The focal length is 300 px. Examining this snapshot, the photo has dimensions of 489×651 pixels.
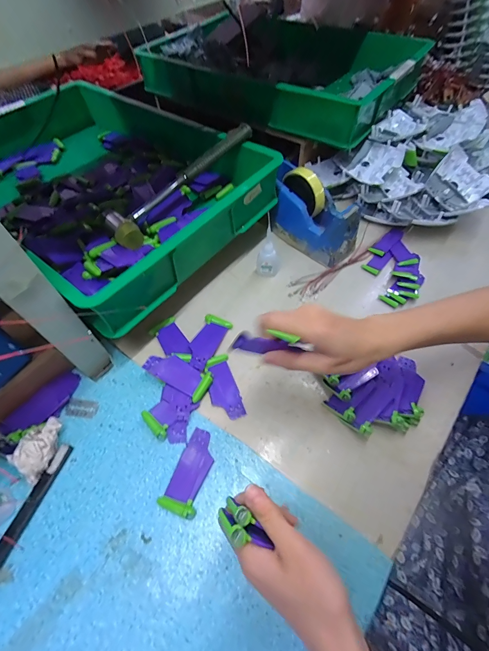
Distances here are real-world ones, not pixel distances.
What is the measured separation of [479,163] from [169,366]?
64.4 centimetres

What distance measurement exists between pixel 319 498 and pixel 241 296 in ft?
0.96

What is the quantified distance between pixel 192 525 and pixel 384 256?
48.3 cm

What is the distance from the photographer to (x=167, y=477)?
349 mm

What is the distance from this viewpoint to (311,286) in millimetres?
493

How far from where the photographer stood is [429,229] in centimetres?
51.8

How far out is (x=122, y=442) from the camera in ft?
1.22

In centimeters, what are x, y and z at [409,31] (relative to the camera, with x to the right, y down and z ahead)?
(38.0, -67.8, 69.5)

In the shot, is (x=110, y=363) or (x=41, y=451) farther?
(x=110, y=363)

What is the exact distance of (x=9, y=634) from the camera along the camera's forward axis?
278 millimetres

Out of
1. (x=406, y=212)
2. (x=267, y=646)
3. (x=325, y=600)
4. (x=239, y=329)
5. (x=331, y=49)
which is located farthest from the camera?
(x=331, y=49)

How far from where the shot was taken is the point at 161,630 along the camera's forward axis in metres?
0.28

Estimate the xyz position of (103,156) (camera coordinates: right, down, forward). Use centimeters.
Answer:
(-28.5, -34.4, 61.3)

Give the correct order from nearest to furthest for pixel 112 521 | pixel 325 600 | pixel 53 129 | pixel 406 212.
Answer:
pixel 325 600 → pixel 112 521 → pixel 406 212 → pixel 53 129

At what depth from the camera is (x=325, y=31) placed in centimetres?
68.9

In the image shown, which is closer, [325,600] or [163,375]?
[325,600]

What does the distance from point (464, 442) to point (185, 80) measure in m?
0.84

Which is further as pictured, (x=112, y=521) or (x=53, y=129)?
(x=53, y=129)

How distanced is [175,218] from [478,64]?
3.106 feet

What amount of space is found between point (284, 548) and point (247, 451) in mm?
139

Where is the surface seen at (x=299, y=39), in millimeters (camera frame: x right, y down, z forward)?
(120, -622, 657)

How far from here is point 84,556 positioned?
0.31 meters

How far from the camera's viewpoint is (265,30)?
0.63 metres
